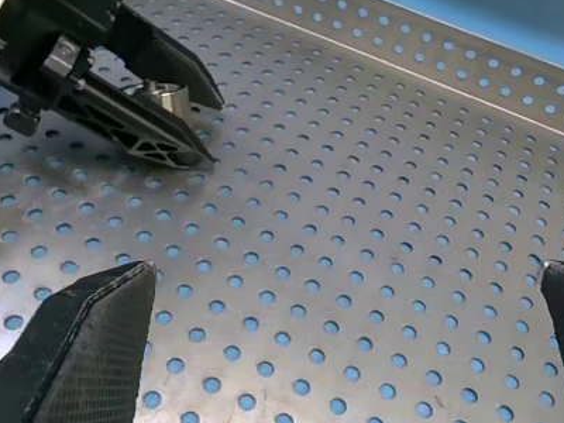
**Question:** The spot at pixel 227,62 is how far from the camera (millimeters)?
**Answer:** 348 mm

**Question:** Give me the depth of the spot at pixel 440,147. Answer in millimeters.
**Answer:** 326 mm

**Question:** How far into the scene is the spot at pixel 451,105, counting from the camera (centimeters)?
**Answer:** 36.2 cm

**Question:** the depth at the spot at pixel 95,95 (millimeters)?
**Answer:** 232 mm

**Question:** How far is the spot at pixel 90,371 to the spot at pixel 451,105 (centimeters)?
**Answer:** 33.3 cm

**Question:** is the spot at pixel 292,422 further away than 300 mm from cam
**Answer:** Nope

